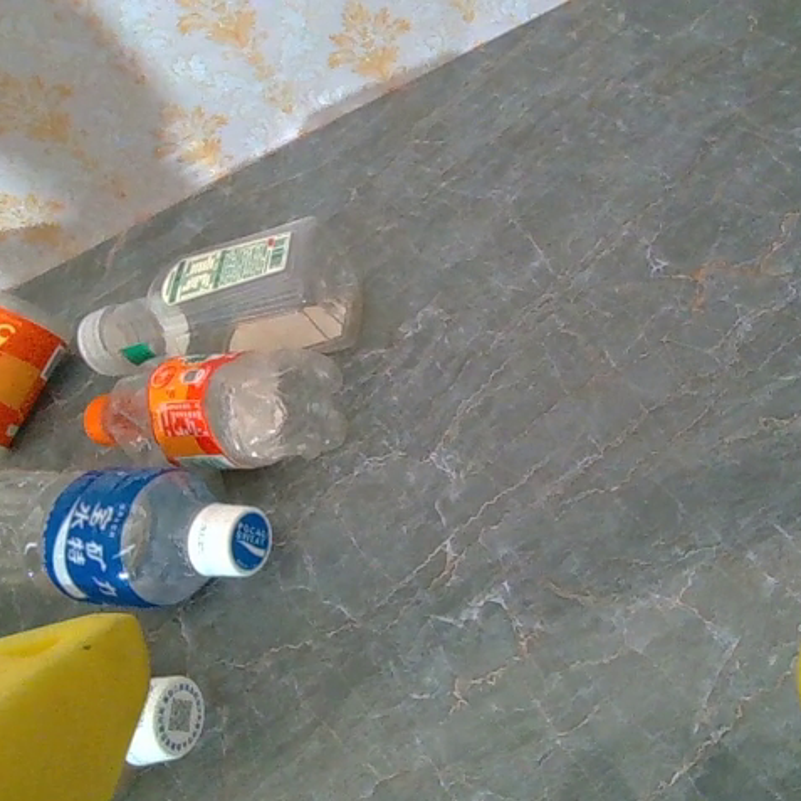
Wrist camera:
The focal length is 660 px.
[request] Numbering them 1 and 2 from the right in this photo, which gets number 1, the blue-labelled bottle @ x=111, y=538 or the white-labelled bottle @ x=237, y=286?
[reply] The white-labelled bottle.
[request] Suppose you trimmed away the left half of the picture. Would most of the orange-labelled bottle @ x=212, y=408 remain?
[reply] No.
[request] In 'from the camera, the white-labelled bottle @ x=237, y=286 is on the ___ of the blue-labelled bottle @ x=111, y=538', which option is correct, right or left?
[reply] Right.
